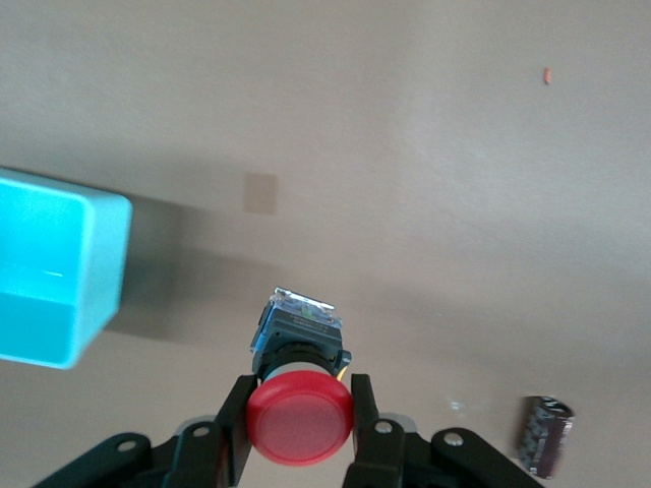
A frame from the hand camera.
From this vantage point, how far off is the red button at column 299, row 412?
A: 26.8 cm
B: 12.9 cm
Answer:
B: 12.9 cm
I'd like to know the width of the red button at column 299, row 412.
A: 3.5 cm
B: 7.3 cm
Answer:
A: 3.5 cm
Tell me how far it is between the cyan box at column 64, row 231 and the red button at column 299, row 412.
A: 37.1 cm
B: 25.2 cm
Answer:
B: 25.2 cm
